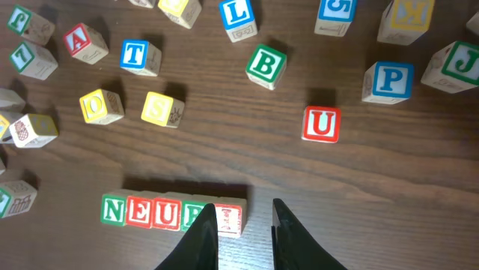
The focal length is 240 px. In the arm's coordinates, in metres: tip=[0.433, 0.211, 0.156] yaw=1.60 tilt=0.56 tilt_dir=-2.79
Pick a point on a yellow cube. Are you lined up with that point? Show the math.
Yellow cube: pixel (102, 109)
Going straight down, the gripper lands at: (268, 183)
Offset right in the image: about -0.176 m
Offset up in the image: about 0.076 m
Image right, in the arm's axes = (cos(yaw), sin(yaw)) = (cos(1.60), sin(1.60)) = (-0.029, 1.000)
Image up, in the arm's axes = (-sin(yaw), cos(yaw)) = (-1.000, -0.029)
Move = offset right * image right + offset up * image up = -0.176 * (-0.029, 1.000) + 0.076 * (-1.000, -0.029) = (-0.071, -0.178) m
New position = tip + move = (0.433, 0.211) + (-0.071, -0.178) = (0.362, 0.033) m
Length of the move = sqrt((-0.071)^2 + (-0.178)^2) = 0.192 m
Lined up (within 0.02 m)? 0.192 >= 0.02, so no
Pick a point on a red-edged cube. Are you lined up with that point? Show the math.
Red-edged cube: pixel (322, 119)
Going straight down, the gripper lands at: (268, 183)
Offset right in the image: about 0.051 m
Offset up in the image: about 0.061 m
Image right, in the arm's axes = (cos(yaw), sin(yaw)) = (cos(1.60), sin(1.60)) = (-0.029, 1.000)
Image up, in the arm's axes = (-sin(yaw), cos(yaw)) = (-1.000, -0.029)
Move = offset right * image right + offset up * image up = 0.051 * (-0.029, 1.000) + 0.061 * (-1.000, -0.029) = (-0.062, 0.049) m
New position = tip + move = (0.433, 0.211) + (-0.062, 0.049) = (0.371, 0.260) m
Length of the move = sqrt((-0.062)^2 + 0.049^2) = 0.079 m
Lined up (within 0.02 m)? 0.079 >= 0.02, so no
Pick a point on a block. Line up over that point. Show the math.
Block: pixel (266, 64)
Going straight down, the gripper lands at: (268, 183)
Offset right in the image: about 0.001 m
Offset up in the image: about 0.113 m
Image right, in the arm's axes = (cos(yaw), sin(yaw)) = (cos(1.60), sin(1.60)) = (-0.029, 1.000)
Image up, in the arm's axes = (-sin(yaw), cos(yaw)) = (-1.000, -0.029)
Move = offset right * image right + offset up * image up = 0.001 * (-0.029, 1.000) + 0.113 * (-1.000, -0.029) = (-0.113, -0.002) m
New position = tip + move = (0.433, 0.211) + (-0.113, -0.002) = (0.320, 0.209) m
Length of the move = sqrt((-0.113)^2 + (-0.002)^2) = 0.113 m
Lined up to begin with (within 0.02 m)? 0.113 >= 0.02, so no
